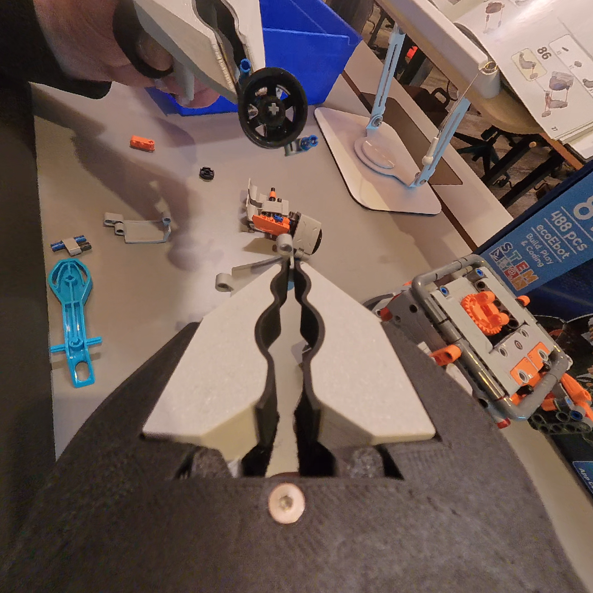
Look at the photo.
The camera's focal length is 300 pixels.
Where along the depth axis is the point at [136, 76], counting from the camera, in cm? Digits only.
24.6
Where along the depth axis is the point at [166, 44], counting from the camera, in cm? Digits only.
14.8
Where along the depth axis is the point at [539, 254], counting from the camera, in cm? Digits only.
29.5
